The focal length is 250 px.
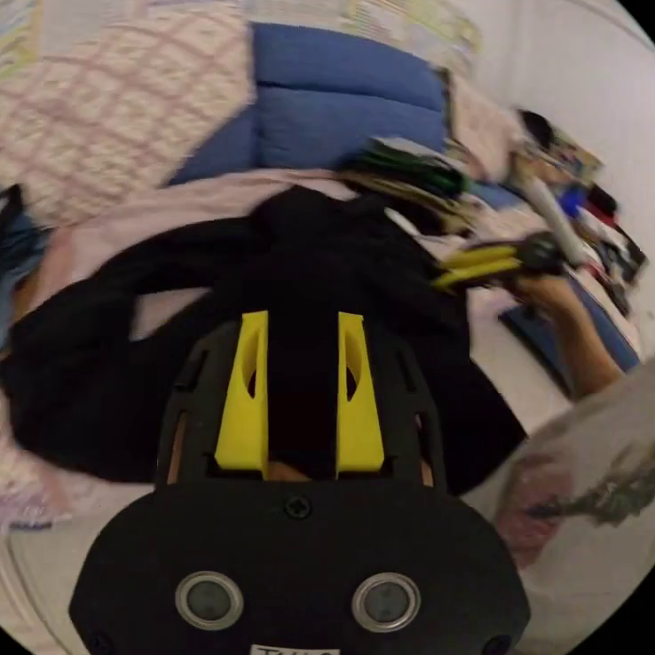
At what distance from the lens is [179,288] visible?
39.9cm

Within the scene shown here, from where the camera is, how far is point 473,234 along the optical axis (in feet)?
2.400

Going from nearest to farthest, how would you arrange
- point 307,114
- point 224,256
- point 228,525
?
point 228,525
point 224,256
point 307,114

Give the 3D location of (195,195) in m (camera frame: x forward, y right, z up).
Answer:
(0.591, -0.372, 0.377)

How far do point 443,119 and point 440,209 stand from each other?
1.024m

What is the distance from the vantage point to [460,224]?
667 mm

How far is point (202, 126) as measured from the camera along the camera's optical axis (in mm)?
521

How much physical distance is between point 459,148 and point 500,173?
638 mm

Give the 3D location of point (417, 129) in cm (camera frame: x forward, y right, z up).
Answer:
(92.7, 45.5, 93.1)

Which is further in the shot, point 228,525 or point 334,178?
point 334,178

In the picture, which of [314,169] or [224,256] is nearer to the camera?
[224,256]

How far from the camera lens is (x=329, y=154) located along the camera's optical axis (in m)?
0.779

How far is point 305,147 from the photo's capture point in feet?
2.399

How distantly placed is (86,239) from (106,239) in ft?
0.257

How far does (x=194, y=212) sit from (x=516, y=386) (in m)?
1.635

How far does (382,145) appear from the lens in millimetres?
646

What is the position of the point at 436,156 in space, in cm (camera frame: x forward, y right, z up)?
(58.0, 32.3, 47.9)

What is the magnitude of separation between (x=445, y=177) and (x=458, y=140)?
3.231 ft

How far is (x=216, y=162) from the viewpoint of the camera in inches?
24.62

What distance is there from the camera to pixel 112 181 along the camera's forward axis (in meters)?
0.455

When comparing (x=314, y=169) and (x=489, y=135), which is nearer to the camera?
(x=314, y=169)

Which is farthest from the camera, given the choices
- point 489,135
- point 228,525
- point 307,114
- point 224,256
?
point 489,135
